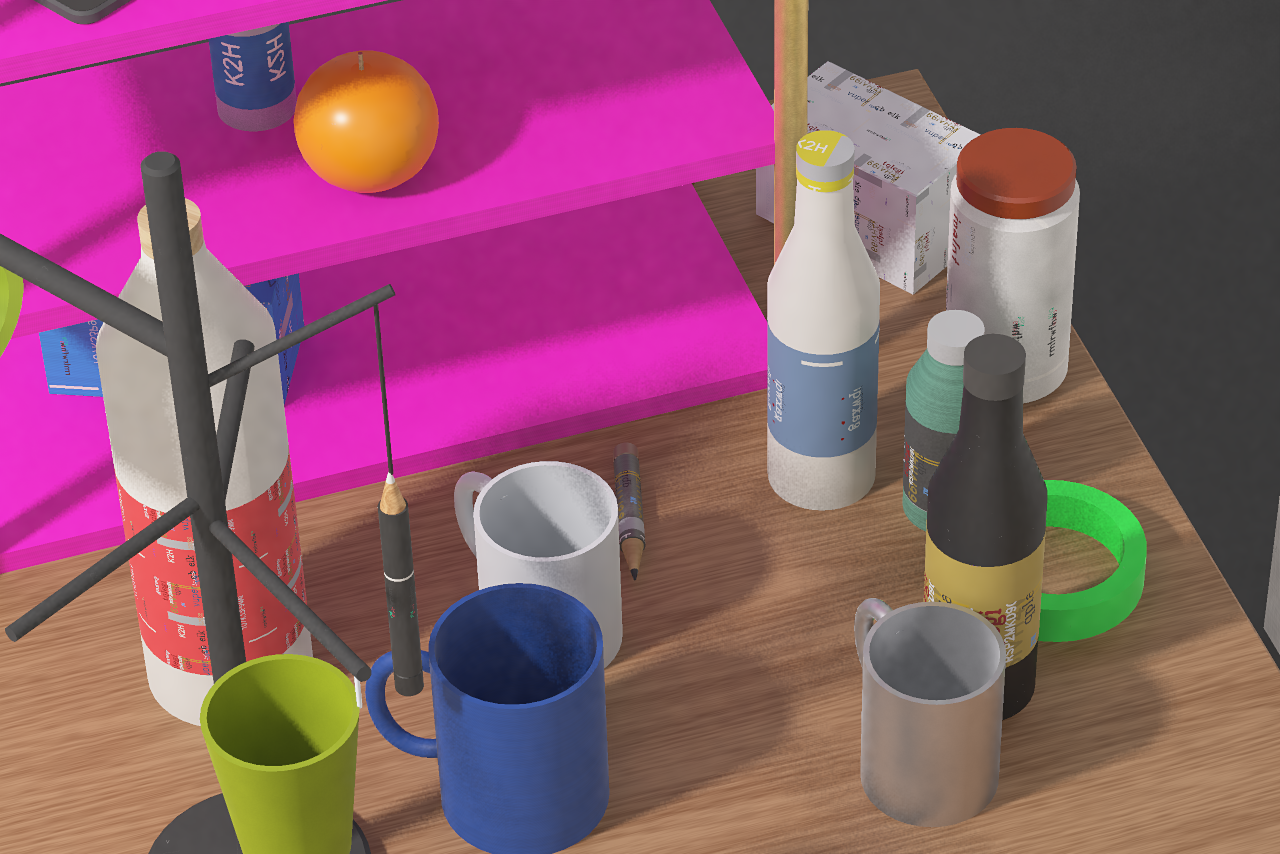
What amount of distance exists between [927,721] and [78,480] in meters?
0.523

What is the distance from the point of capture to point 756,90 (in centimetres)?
214.0

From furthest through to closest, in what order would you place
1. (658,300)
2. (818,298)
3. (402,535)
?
(658,300) > (818,298) > (402,535)

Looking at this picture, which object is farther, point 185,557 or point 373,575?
point 373,575

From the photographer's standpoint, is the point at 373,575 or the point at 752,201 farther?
the point at 752,201

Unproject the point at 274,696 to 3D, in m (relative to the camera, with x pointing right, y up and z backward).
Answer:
(-0.161, -0.118, -1.717)

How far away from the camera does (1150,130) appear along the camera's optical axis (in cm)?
336.0

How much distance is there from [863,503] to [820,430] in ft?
0.214

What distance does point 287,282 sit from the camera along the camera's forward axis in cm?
219.0

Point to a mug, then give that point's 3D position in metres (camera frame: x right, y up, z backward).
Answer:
[517, 750], at (-0.060, -0.159, -1.917)

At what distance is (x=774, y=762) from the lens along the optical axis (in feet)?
6.611

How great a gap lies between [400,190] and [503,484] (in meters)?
0.171

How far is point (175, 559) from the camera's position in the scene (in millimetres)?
1960

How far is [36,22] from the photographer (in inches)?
75.99

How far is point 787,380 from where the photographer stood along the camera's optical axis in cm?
209.5

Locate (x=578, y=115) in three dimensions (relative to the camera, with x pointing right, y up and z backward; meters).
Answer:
(-0.034, 0.170, -2.128)

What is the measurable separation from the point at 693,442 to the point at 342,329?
21.9 centimetres

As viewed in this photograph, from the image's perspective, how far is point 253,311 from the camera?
6.246 ft
